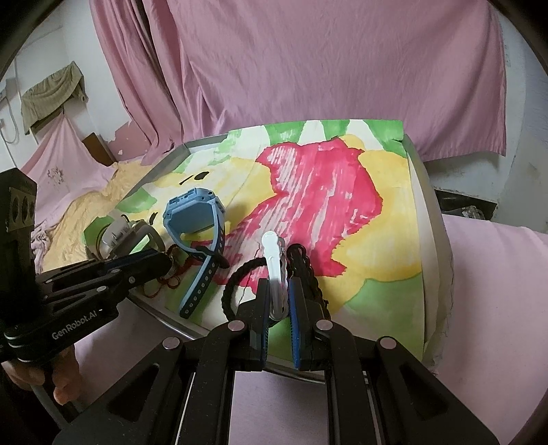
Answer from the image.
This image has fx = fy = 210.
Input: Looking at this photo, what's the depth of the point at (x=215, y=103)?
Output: Roughly 73.7 cm.
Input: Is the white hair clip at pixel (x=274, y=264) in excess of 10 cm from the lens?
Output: Yes.
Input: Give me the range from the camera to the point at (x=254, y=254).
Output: Roughly 16.2 cm.
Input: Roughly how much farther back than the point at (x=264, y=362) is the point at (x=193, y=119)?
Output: Roughly 71.1 cm.
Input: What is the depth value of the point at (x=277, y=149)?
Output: Roughly 25.3 cm.
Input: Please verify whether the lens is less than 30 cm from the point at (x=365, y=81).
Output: No.
